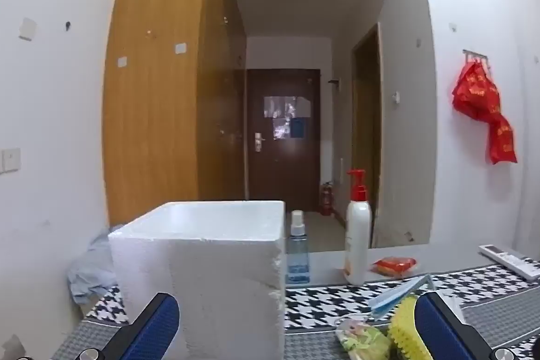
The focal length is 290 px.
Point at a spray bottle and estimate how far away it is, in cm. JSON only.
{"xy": [359, 211], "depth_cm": 46.5}
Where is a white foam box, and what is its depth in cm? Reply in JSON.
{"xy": [215, 255], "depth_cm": 24.8}
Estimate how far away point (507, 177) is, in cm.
144.4
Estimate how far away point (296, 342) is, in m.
0.34
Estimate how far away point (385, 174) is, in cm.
213.0
